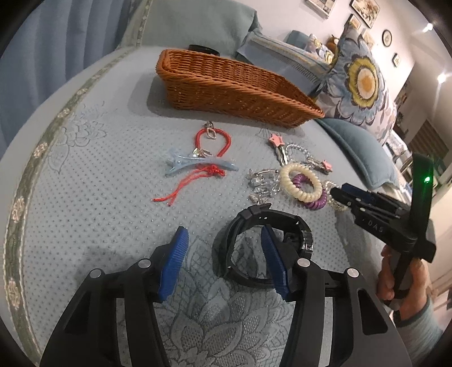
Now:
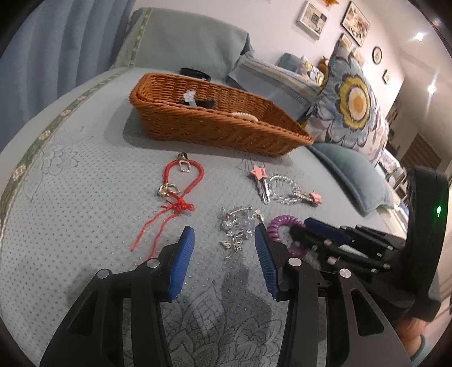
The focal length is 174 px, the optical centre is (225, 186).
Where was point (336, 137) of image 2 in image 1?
[345, 114]
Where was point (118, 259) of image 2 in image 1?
[158, 215]
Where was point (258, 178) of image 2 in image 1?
[277, 145]
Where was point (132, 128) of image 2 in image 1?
[154, 100]
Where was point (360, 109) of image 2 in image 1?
[368, 89]
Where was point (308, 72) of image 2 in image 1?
[317, 50]
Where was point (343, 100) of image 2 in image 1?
[352, 79]
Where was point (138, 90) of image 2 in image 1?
[163, 63]
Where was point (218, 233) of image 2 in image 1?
[245, 190]
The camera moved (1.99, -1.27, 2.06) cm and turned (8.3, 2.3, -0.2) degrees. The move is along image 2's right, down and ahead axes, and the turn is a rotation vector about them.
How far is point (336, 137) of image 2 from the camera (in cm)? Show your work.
Match in image 1: (345, 114)
Lens distortion: too large to triangulate
Depth by eye: about 44.3 cm
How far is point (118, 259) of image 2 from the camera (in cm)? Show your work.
Match in image 1: (158, 215)
Lens distortion: too large to triangulate
Depth by eye: about 10.1 cm
